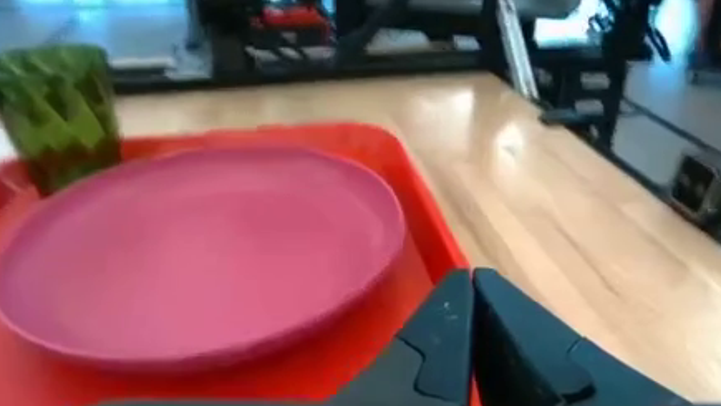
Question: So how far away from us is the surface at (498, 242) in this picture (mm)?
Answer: ~393 mm.

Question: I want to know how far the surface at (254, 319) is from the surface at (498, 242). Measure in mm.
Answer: ~185 mm.

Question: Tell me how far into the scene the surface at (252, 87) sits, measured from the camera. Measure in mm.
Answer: ~720 mm.

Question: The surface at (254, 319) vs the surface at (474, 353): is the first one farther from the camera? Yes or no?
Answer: Yes.

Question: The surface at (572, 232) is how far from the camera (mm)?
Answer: ~401 mm.

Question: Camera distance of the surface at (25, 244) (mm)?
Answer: ~363 mm.

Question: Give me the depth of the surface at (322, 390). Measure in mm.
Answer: ~282 mm.

